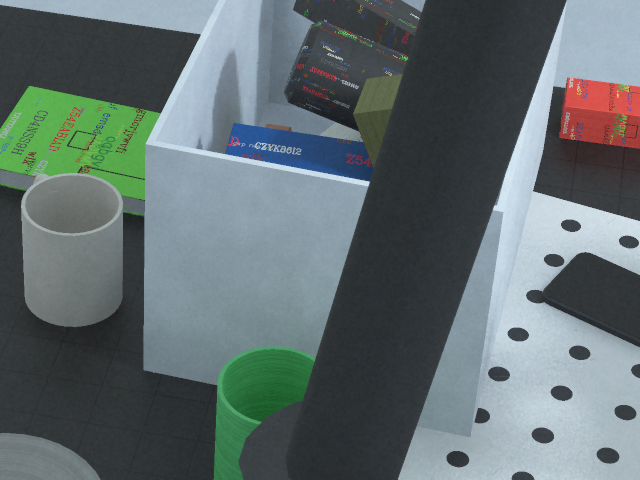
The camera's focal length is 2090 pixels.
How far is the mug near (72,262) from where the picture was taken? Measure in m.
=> Looks like 1.63 m.
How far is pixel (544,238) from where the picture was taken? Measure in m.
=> Looks like 1.79 m.
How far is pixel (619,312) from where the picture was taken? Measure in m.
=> Looks like 1.71 m.
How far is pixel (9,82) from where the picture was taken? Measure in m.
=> Looks like 1.92 m.
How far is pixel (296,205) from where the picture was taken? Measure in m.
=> Looks like 1.50 m.
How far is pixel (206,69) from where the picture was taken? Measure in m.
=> Looks like 1.62 m.
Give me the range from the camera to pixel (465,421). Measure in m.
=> Around 1.59 m.
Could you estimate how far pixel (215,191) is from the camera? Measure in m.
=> It's 1.51 m away.
